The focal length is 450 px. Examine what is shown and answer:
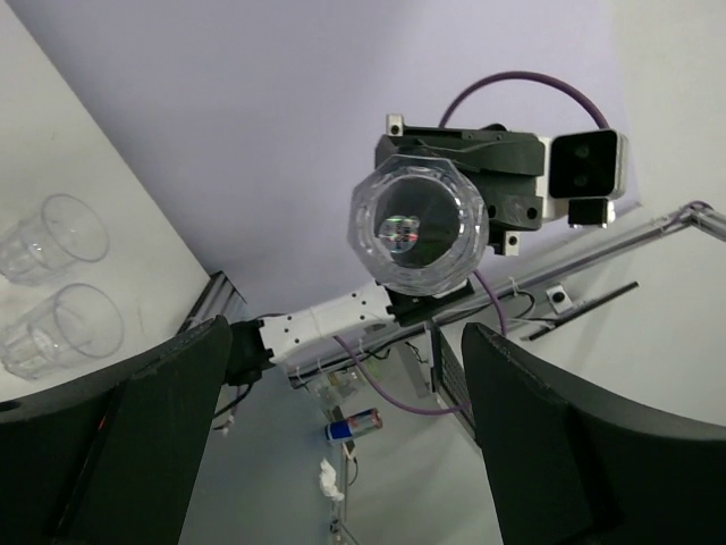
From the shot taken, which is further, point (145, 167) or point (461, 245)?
point (145, 167)

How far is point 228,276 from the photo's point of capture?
0.95 metres

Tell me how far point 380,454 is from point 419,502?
262 millimetres

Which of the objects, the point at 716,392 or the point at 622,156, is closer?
the point at 622,156

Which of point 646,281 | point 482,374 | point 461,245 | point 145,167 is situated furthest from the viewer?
point 646,281

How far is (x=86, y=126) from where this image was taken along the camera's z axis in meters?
0.73

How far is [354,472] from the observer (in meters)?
1.20

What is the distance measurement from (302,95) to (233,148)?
6.35 inches

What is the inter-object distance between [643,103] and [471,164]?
2.865ft

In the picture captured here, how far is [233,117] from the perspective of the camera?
0.80 meters

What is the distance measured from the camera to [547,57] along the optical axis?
2.548 ft

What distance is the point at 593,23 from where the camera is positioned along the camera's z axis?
75.9cm

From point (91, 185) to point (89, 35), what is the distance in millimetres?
272

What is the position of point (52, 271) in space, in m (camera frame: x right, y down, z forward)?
(-0.376, -0.004, 0.535)

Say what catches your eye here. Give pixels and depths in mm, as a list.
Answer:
- drink can [356, 424]: 1075 mm

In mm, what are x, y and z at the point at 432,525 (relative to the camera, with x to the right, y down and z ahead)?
(246, 859, 1516)

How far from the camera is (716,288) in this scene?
1095 millimetres

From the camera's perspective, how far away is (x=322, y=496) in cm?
94.5
